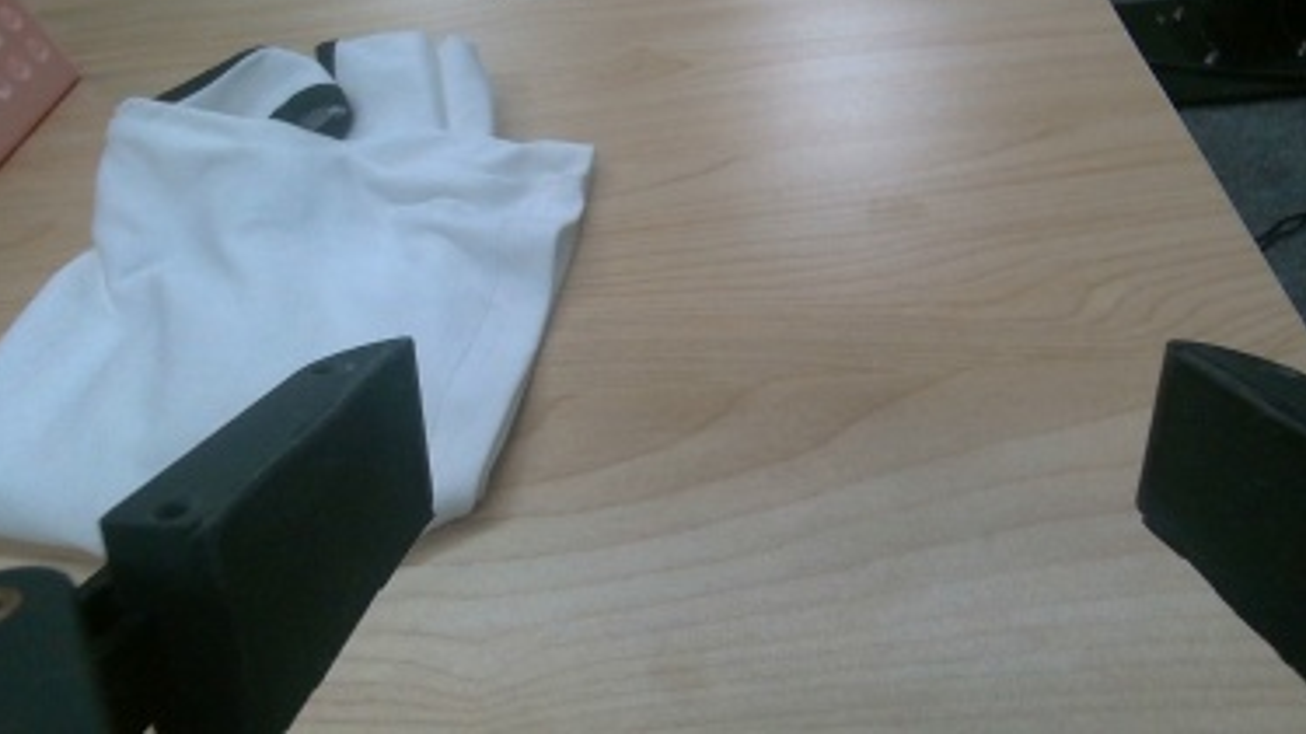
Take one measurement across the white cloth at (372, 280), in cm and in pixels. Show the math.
Real size ≈ 16.7 cm
Endpoints: (27, 312), (566, 263)
Size in the image = √((566 - 27)² + (312 - 263)²) = 541 px
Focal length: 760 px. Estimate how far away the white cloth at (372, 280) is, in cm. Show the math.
Distance = focal length · real size / size in the image = 760 · 16.7 / 541 = 23.5 cm
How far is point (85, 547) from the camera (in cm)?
19.8
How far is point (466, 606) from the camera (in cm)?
18.2
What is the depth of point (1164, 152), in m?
0.245
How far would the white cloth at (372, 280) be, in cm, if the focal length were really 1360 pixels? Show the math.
Distance = focal length · real size / size in the image = 1360 · 16.7 / 541 = 42.0 cm
